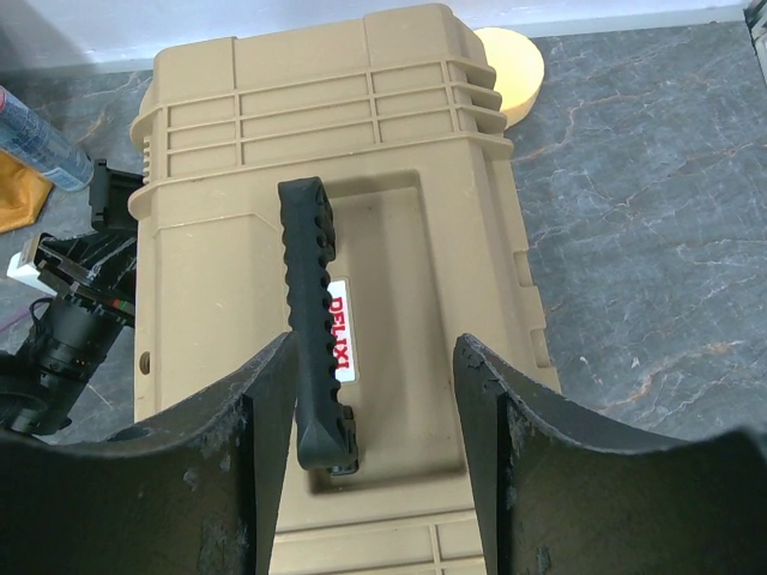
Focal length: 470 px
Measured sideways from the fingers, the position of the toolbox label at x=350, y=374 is 14 mm to the left.
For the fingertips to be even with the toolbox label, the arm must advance 43 mm.
